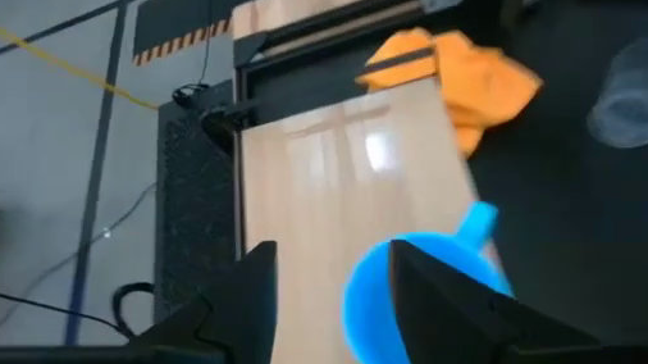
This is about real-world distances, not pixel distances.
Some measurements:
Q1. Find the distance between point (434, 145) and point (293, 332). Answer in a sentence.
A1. The distance is about 0.20m.

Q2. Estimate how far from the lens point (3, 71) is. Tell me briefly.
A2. Roughly 2.49m.

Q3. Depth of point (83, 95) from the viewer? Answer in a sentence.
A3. Its depth is about 2.14m.

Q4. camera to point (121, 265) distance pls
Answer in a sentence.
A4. I'd say 1.58m.

